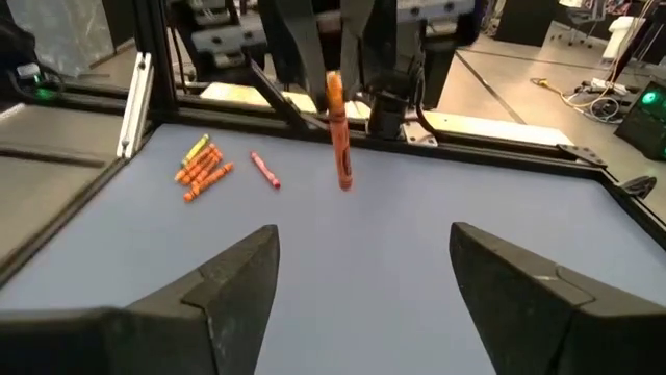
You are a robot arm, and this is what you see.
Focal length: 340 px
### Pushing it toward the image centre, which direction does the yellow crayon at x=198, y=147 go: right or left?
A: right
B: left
A: right

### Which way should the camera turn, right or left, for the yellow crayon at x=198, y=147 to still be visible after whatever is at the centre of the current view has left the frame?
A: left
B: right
A: left

